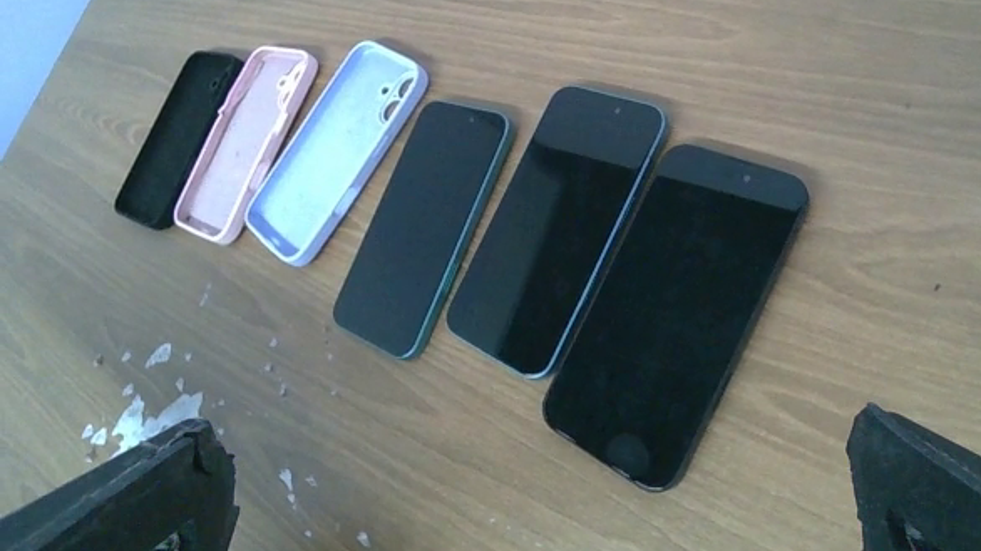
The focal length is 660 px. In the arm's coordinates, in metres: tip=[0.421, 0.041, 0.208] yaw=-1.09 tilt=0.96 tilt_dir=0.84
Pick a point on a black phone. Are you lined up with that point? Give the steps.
Black phone: at (432, 201)
Spot straight below the gripper: (767, 489)
Gap right in the picture ≈ -0.160 m
Gap up in the picture ≈ 0.156 m
Picture right, in the arm's axes = (cos(yaw), sin(yaw)) = (cos(-1.09), sin(-1.09)) = (0.462, -0.887)
Picture up, in the arm's axes = (-sin(yaw), cos(yaw)) = (0.887, 0.462)
Move = gap right × picture right + gap up × picture up = -0.160 × (0.462, -0.887) + 0.156 × (0.887, 0.462) = (0.064, 0.214) m
Goal = tip + move = (0.421, 0.041) + (0.064, 0.214) = (0.485, 0.255) m
Length of the move = √(0.064² + 0.214²) = 0.223 m
Lined up (within 0.02 m)? 0.223 ≥ 0.02, so no
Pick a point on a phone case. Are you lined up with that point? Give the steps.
Phone case: at (370, 99)
Spot straight below the gripper: (767, 489)
Gap right in the picture ≈ -0.217 m
Gap up in the picture ≈ 0.245 m
Picture right, in the arm's axes = (cos(yaw), sin(yaw)) = (cos(-1.09), sin(-1.09)) = (0.462, -0.887)
Picture up, in the arm's axes = (-sin(yaw), cos(yaw)) = (0.887, 0.462)
Move = gap right × picture right + gap up × picture up = -0.217 × (0.462, -0.887) + 0.245 × (0.887, 0.462) = (0.117, 0.306) m
Goal = tip + move = (0.421, 0.041) + (0.117, 0.306) = (0.538, 0.347) m
Length of the move = √(0.117² + 0.306²) = 0.328 m
Lined up (within 0.02 m)? 0.328 ≥ 0.02, so no
